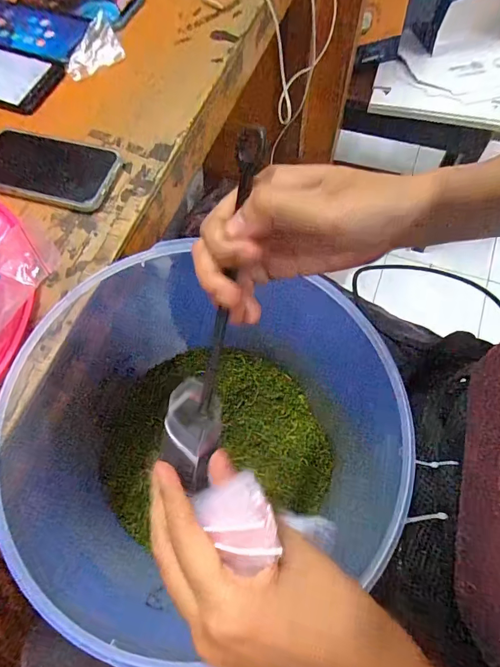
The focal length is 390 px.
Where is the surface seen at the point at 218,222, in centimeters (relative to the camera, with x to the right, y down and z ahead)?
(-1.6, -5.5, 19.8)

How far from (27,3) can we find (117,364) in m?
0.478

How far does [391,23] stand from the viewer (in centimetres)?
88.6

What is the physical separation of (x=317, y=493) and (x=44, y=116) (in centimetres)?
50.3

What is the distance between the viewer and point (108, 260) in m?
0.352

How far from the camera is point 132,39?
460mm

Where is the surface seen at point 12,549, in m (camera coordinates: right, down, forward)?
(-0.146, 0.133, 0.231)

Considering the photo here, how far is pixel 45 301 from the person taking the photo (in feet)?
1.084

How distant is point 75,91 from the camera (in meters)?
0.444

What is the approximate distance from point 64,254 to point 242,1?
398 mm

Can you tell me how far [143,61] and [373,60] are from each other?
0.649 m

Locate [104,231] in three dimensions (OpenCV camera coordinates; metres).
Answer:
(-0.137, -0.095, 0.364)

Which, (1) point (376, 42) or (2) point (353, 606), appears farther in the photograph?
(1) point (376, 42)

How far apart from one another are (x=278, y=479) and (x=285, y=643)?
0.917ft

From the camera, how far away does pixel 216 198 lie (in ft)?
3.611

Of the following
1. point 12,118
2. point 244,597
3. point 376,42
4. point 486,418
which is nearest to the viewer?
point 244,597

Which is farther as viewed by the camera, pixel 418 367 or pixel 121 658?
pixel 418 367

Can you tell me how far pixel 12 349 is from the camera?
31.0cm

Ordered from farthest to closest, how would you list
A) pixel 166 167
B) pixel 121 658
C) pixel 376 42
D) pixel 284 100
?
pixel 376 42, pixel 284 100, pixel 166 167, pixel 121 658

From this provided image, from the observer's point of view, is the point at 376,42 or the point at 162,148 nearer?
the point at 162,148

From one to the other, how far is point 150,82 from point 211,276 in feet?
1.195

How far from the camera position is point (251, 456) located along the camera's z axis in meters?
0.464

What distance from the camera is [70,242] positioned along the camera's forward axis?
1.177ft
